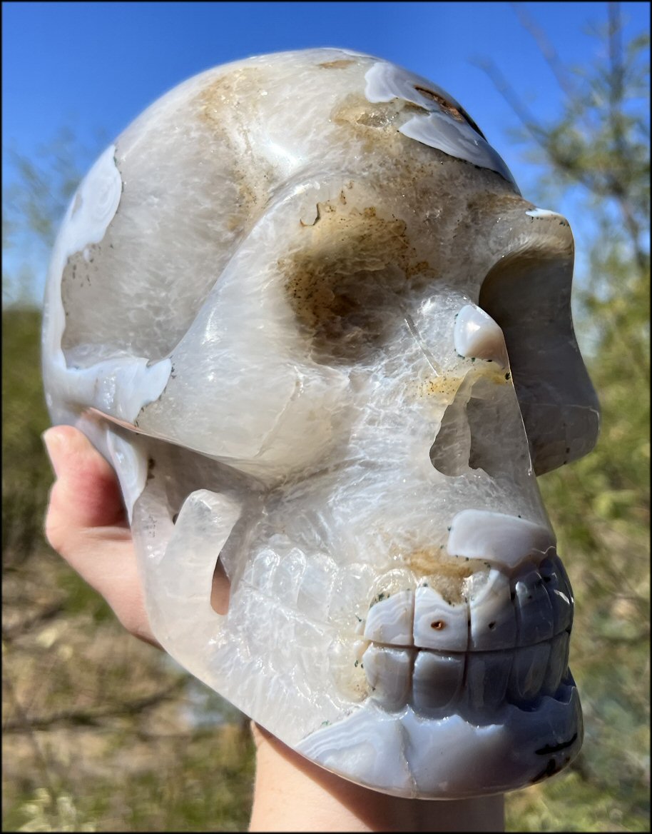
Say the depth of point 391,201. About 21.6 cm.
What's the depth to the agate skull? About 22.0 cm.
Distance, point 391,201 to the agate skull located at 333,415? About 4.7 cm.
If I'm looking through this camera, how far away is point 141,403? About 22.7 cm.
